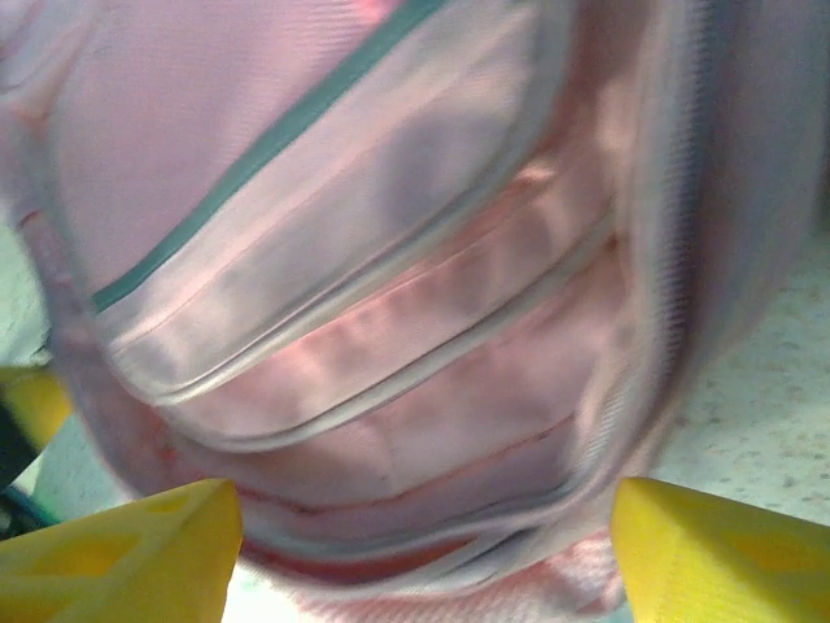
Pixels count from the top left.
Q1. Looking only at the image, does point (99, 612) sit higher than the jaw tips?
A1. no

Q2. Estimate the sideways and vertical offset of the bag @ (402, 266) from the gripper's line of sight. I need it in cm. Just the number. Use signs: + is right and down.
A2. [-0.6, -2.0]

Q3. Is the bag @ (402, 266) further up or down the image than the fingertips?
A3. up

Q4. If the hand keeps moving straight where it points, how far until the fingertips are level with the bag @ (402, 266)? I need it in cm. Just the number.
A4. 7.0

